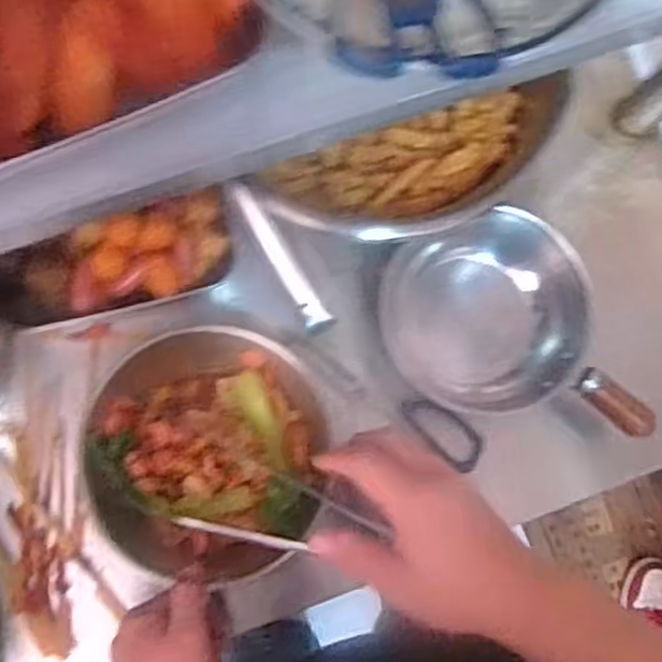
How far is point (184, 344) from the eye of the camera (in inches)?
24.48

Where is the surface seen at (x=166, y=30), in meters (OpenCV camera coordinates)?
(-0.083, -0.149, 0.393)

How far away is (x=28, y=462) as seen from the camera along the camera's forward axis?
60.0 centimetres

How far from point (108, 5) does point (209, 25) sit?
0.050 metres

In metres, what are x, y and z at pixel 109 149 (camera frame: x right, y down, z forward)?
(-0.117, -0.095, 0.409)

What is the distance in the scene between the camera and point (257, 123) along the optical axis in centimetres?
43.3

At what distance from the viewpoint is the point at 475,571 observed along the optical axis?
17.03 inches

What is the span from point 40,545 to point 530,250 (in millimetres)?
451

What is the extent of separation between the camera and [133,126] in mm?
403

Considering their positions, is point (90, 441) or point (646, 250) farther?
point (646, 250)

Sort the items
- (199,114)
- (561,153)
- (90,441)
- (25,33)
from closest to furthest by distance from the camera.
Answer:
(25,33), (199,114), (90,441), (561,153)

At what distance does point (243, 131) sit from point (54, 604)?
0.392m

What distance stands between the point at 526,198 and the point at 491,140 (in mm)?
237

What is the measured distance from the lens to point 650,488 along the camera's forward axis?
1453mm

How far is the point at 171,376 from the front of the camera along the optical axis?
615mm

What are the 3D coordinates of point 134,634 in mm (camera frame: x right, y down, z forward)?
(-131, 203, 508)

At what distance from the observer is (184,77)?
1.319 ft

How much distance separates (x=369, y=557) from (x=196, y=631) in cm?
13.5

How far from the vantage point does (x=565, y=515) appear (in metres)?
1.399

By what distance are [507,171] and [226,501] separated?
340 millimetres

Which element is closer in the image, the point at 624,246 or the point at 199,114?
the point at 199,114

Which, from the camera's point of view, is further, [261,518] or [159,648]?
[261,518]

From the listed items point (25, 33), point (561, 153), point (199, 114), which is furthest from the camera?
point (561, 153)
